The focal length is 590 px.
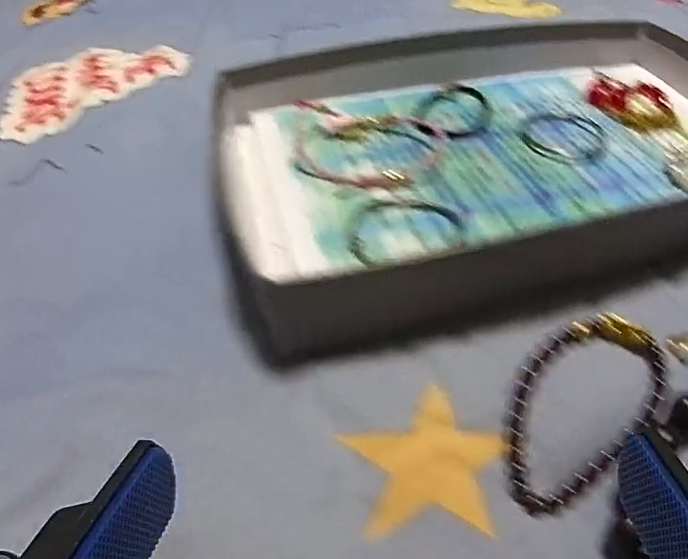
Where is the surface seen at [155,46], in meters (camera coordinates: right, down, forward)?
(-0.161, -0.193, 0.448)

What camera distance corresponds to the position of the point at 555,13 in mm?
464

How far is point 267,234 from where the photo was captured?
245 millimetres

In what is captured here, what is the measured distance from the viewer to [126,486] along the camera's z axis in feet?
0.310

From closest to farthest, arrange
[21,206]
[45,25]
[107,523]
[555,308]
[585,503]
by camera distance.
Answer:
[107,523], [585,503], [555,308], [21,206], [45,25]

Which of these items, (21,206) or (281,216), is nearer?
(281,216)

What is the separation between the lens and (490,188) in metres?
0.261

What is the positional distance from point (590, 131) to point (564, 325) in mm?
155

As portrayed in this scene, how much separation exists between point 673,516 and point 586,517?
0.264ft

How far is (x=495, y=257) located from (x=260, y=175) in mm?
138

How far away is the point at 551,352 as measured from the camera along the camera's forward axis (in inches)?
7.37

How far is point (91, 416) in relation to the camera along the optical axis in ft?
0.585

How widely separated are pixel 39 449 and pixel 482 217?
0.193 metres

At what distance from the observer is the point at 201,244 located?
248 millimetres

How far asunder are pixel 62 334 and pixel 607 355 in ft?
0.660

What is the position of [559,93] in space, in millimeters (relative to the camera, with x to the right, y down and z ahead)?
(131, -115, 332)

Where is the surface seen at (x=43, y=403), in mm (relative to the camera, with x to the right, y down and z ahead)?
(-105, 42, 182)

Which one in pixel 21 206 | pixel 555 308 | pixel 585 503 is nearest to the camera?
pixel 585 503

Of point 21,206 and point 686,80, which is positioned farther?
point 686,80

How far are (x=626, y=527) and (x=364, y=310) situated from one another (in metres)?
0.105

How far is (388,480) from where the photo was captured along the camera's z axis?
6.37 inches

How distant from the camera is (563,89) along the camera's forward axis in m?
0.336

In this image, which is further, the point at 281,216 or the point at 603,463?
the point at 281,216
